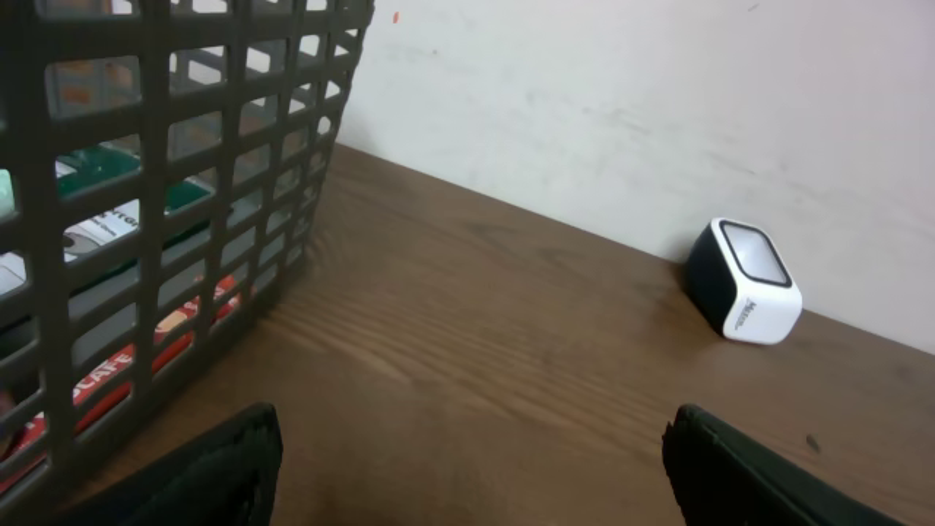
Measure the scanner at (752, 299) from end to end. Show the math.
Actual size ≈ 13.9 cm
Endpoints: (702, 231), (782, 339)
Size in pixels = √((782 - 702)² + (339 - 231)²) = 134 px
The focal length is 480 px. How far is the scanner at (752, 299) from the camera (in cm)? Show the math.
Depth = focal length × actual size / size in pixels = 480 × 13.9 / 134 = 49.8 cm
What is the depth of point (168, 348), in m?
0.24
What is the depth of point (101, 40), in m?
0.11
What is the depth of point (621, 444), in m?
0.33
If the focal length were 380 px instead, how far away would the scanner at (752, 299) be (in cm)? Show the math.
Depth = focal length × actual size / size in pixels = 380 × 13.9 / 134 = 39.4 cm
